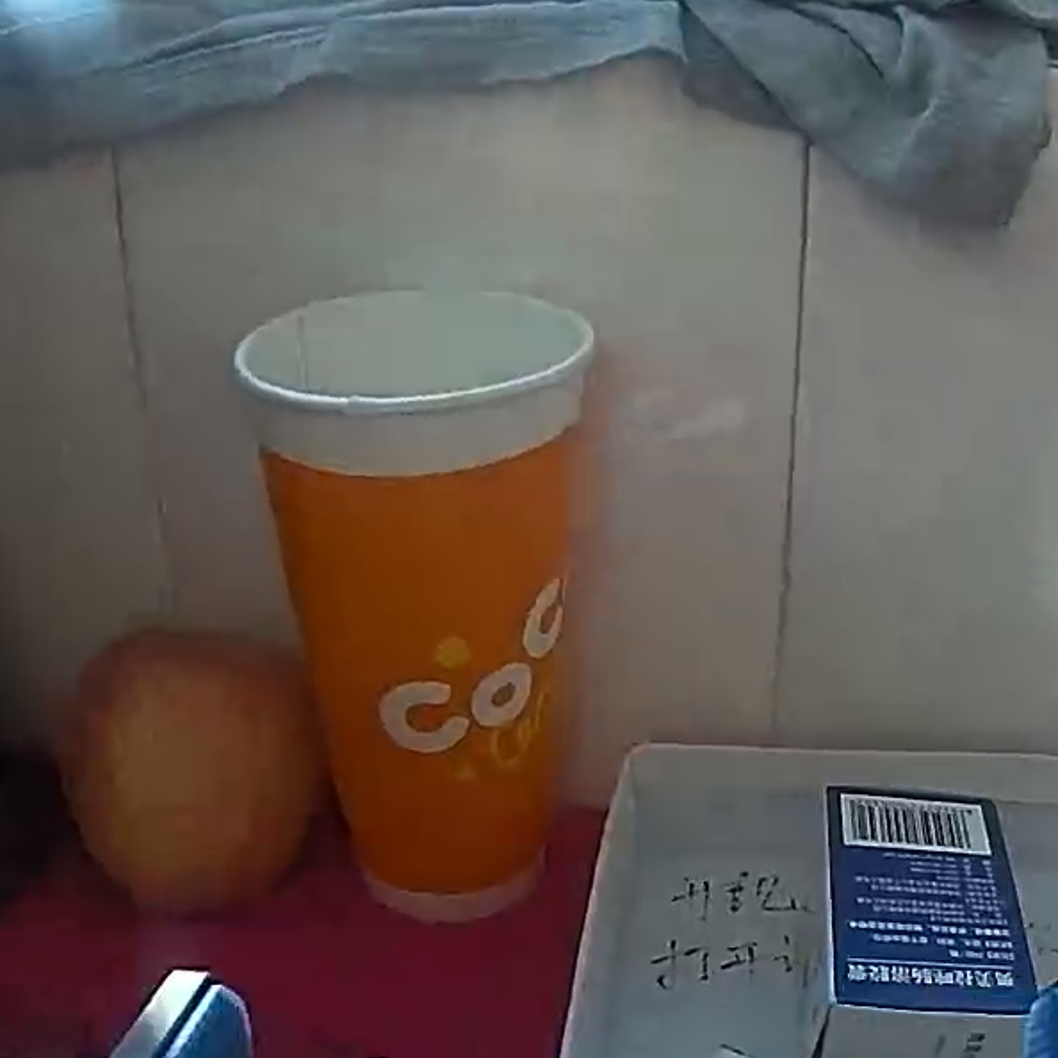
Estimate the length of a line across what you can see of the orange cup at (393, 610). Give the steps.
Physical size ~ 17.2 cm
Edges: (371, 889), (419, 291)
Size in the image = sqrt((419 - 371)**2 + (889 - 291)**2) = 600 px
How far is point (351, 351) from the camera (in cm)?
27.5
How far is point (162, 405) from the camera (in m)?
0.303
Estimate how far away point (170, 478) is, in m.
0.316
